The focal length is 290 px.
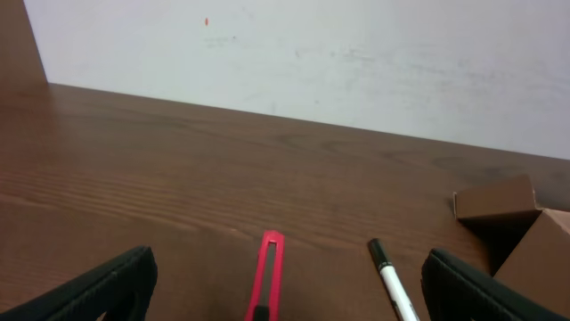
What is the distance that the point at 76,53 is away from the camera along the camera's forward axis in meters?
0.604

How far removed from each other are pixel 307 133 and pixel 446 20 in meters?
0.318

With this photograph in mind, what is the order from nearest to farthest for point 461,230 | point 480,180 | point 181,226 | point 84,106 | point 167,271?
point 167,271 → point 181,226 → point 461,230 → point 480,180 → point 84,106

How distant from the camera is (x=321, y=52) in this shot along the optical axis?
557 mm

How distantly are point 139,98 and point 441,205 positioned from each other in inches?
24.34

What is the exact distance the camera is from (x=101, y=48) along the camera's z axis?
59.5 centimetres

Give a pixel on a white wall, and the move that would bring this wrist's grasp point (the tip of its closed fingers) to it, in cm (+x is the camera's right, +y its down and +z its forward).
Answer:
(311, 61), offset (4.9, -22.8, 47.3)

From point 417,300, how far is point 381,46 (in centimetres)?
44.1

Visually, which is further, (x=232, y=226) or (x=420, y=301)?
(x=232, y=226)

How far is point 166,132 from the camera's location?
1.681ft

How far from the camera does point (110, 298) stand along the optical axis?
0.251ft

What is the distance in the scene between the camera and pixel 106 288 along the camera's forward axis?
0.245 feet

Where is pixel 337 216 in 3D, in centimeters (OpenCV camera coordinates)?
(6.5, 7.1, 37.4)

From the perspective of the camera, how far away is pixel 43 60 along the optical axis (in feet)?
2.031

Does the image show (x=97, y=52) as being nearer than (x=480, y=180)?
No

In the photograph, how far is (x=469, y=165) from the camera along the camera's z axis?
1.772ft

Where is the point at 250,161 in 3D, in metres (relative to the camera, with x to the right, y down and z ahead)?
(-0.058, 0.002, 0.464)

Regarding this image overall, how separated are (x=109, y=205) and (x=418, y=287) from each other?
0.357 metres
